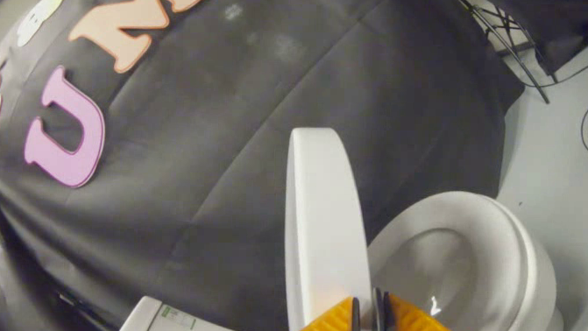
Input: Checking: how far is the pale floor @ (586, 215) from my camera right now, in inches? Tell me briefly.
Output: Somewhere near 16.0 inches.
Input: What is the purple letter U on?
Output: The purple letter U is on the black sheet.
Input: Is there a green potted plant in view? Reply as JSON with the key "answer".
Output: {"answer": "no"}
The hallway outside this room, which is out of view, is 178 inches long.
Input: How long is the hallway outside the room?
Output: 178 inches
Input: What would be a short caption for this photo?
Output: Gripper near white bathroom-style fixtures
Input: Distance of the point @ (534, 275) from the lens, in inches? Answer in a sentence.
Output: Its depth is about 7.0 inches.
